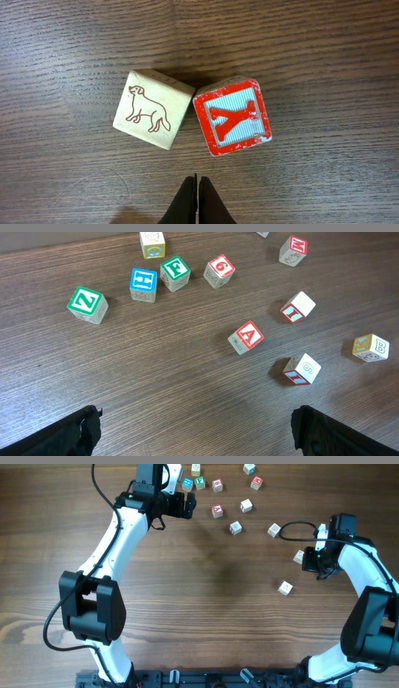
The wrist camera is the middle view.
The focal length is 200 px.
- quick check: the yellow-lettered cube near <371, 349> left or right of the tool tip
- Right.
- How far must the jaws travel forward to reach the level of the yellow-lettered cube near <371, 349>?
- 190 mm.
